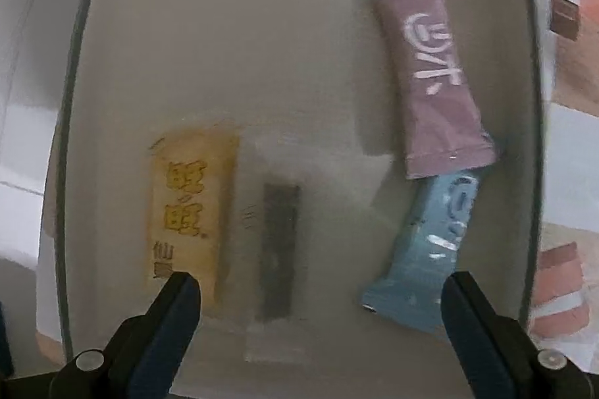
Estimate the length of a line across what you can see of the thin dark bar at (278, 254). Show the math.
Actual size ≈ 6.5 cm
Endpoints: (275, 319), (283, 180)
Size in the image = √((283 - 275)² + (319 - 180)²) = 139 px
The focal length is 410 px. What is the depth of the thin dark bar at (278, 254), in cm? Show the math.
Distance = focal length · actual size / size in the image = 410 · 6.5 / 139 = 19.2 cm
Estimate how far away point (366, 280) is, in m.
0.180
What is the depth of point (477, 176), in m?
0.170
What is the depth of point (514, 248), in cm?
16.4
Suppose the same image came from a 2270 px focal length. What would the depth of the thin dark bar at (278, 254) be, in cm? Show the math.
Distance = focal length · actual size / size in the image = 2270 · 6.5 / 139 = 106.2 cm
